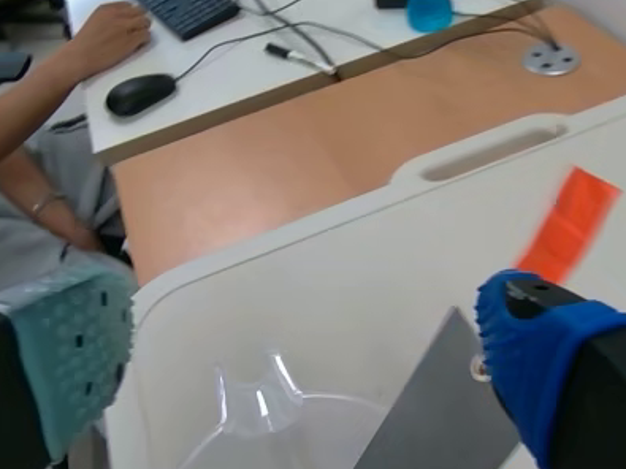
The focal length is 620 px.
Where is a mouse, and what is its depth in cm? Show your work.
Location: (137, 94)
Edges: (107, 108), (173, 76)
Span in the image = √((173 - 107)² + (108 - 76)²) = 73 px
True span ≈ 10.3 cm
Depth = focal length · true span / span in the image = 620 · 10.3 / 73 = 87.5 cm
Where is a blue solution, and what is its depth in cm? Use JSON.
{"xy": [428, 11], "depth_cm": 88.2}
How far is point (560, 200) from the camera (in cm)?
37.4
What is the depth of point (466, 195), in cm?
38.5
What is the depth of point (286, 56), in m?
0.899
